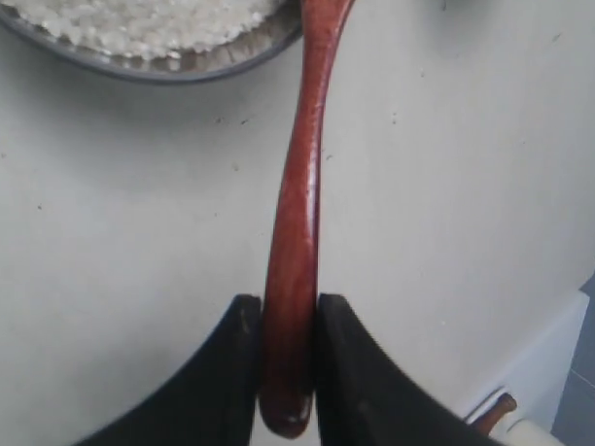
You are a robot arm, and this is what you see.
> How do the steel bowl @ column 179, row 70 and pixel column 403, row 240 compare, which is closer to the camera?
the steel bowl @ column 179, row 70
> ok so pixel column 287, row 325 and pixel column 475, row 224, which one is further away from the camera in this shot
pixel column 475, row 224
> Pixel column 517, row 303 and pixel column 170, row 268: which is further from the camera?
pixel column 517, row 303
> For this image, determine the depth of pixel column 209, row 120.
22.5 cm
> Quick one: depth of pixel column 156, row 244?
24.0 cm
